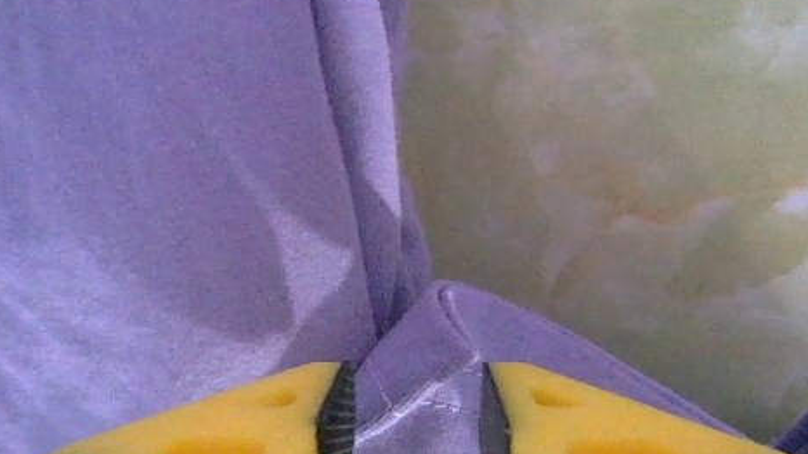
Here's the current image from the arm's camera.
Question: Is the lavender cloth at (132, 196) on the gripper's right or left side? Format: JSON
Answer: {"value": "left"}

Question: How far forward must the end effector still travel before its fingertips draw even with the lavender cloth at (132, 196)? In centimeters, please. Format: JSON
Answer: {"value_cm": 2.0}

